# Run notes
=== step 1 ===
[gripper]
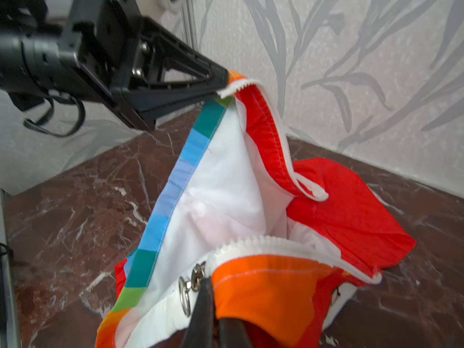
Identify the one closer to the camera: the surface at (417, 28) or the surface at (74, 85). The surface at (74, 85)
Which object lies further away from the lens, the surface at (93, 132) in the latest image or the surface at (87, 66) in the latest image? The surface at (93, 132) in the latest image
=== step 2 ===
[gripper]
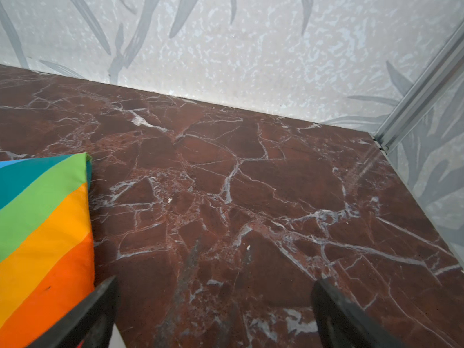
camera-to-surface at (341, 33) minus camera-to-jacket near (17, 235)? Approximately 22.2 cm
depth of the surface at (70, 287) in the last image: Approximately 11.9 cm
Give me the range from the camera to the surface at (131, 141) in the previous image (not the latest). Approximately 64.3 cm
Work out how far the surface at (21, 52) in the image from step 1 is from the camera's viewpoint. Approximately 13.4 cm
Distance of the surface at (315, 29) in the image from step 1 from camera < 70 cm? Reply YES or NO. YES
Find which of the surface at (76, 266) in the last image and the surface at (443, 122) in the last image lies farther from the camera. The surface at (443, 122) in the last image
